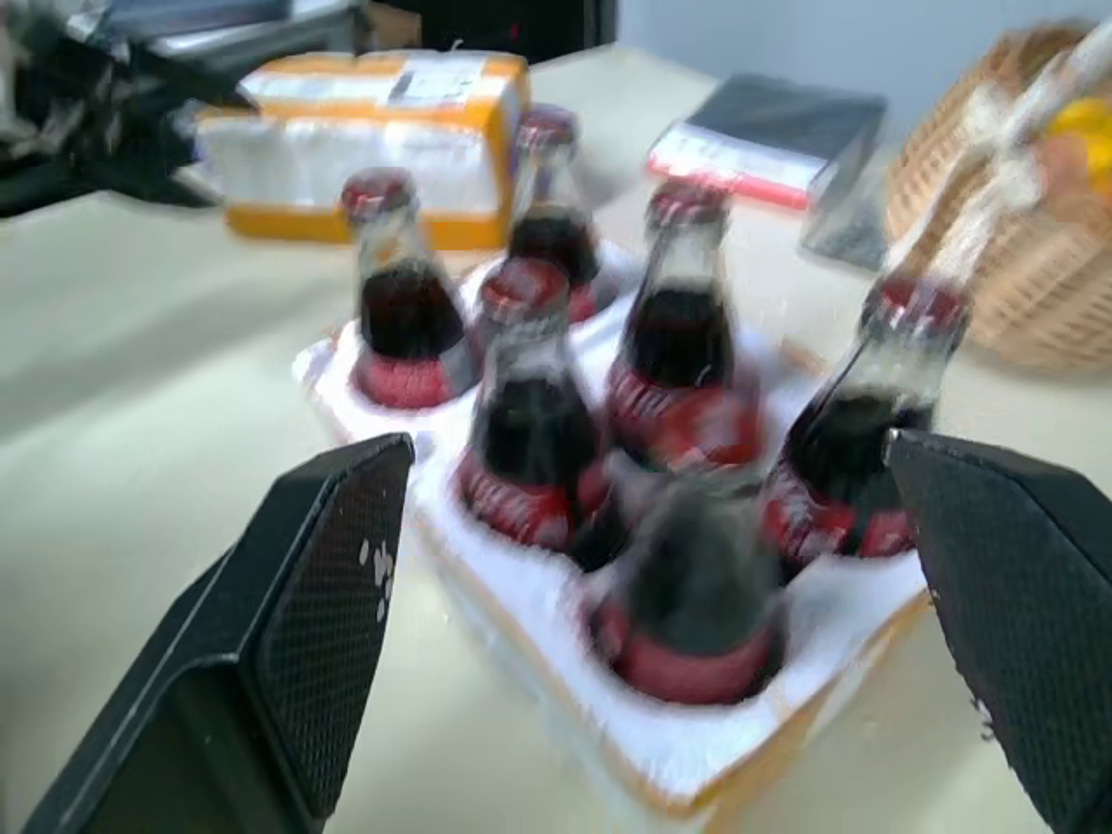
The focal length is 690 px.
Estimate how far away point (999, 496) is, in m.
0.075
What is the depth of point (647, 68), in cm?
85.9
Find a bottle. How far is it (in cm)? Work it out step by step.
Location: (419, 360)
Opposite edges: (403, 170), (419, 408)
Size in the image = sqrt((419 - 403)^2 + (408 - 170)^2) = 239 px
True size: about 9.7 cm
Distance from the camera = focal length * true size / size in the image = 690 * 9.7 / 239 = 28.0 cm
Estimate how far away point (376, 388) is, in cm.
29.6
